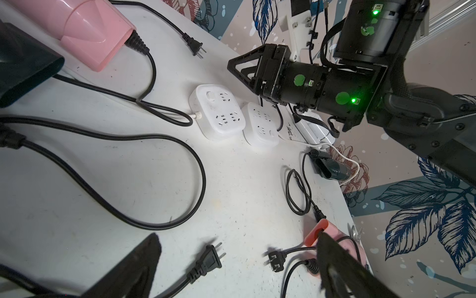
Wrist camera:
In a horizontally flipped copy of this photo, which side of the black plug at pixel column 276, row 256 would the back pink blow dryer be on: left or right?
right
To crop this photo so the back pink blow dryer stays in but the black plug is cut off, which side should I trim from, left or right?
right
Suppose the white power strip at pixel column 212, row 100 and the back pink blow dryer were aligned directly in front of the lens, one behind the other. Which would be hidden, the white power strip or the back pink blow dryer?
the white power strip
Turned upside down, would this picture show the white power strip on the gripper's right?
yes
